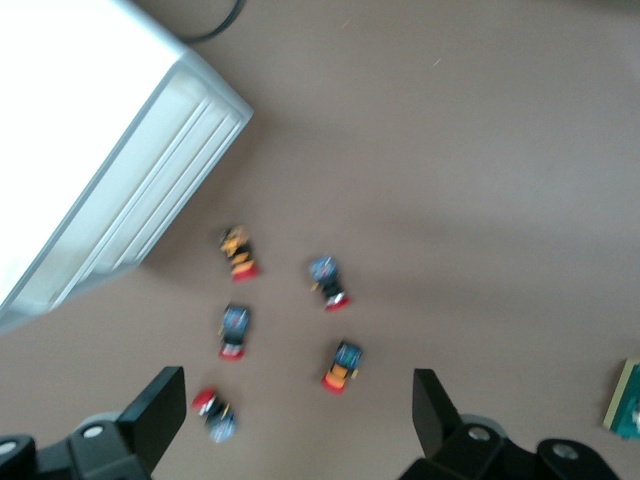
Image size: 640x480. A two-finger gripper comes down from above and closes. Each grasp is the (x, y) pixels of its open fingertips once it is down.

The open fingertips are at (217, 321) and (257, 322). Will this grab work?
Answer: Yes

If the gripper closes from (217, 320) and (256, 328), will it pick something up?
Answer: Yes

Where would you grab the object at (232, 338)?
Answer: [[218, 328], [253, 332]]

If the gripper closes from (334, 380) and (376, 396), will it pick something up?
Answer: No

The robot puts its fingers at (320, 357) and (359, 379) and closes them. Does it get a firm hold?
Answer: Yes

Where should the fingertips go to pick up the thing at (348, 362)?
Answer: [[325, 357], [359, 371]]

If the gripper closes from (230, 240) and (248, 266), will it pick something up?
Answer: No

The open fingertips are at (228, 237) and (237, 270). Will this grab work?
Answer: No

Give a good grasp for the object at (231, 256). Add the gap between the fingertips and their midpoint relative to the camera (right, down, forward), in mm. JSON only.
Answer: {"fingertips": [[224, 256], [257, 247]], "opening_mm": 51, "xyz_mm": [-122, 11, 576]}

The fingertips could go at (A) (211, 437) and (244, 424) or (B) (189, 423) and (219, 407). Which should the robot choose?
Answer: A

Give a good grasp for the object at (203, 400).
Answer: [[202, 424], [236, 405]]

